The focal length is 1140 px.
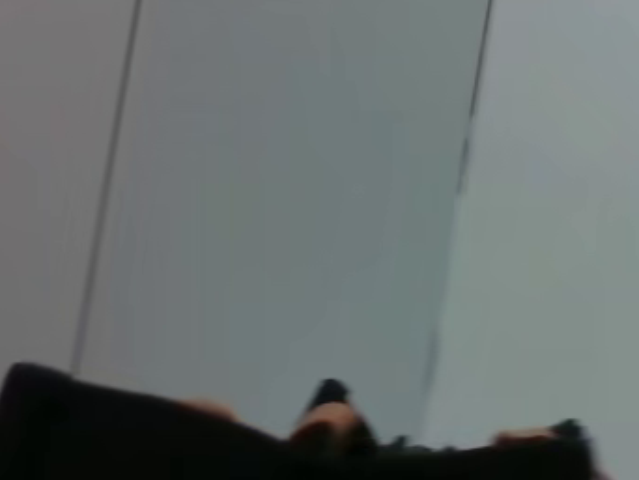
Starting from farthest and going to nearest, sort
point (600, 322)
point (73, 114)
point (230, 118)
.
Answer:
point (600, 322) → point (230, 118) → point (73, 114)

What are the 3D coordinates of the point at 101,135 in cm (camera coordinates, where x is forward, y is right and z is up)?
(59.9, -11.2, 5.4)

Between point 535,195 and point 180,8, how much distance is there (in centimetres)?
38.9

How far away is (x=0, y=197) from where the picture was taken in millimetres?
553

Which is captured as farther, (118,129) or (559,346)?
(559,346)

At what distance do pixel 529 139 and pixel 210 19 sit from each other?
0.359 m

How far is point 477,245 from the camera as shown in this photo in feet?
3.059

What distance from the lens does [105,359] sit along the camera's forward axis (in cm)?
62.1

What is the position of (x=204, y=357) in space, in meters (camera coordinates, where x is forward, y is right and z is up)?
(0.691, -0.069, -0.071)

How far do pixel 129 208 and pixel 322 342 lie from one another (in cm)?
22.7

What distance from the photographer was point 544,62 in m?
0.930

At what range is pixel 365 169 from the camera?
0.824m

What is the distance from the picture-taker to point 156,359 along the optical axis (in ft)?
2.146

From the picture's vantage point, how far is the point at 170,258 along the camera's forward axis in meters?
0.655

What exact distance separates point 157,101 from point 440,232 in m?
0.356

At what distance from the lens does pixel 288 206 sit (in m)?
0.747

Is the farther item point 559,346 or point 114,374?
point 559,346

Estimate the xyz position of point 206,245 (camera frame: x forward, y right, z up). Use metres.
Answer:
(0.679, -0.067, -0.003)

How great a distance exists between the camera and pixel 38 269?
576mm

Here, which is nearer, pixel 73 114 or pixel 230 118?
pixel 73 114

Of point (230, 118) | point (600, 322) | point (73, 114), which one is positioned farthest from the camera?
point (600, 322)

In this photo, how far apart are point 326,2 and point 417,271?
0.808 feet

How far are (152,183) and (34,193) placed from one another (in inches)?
3.17
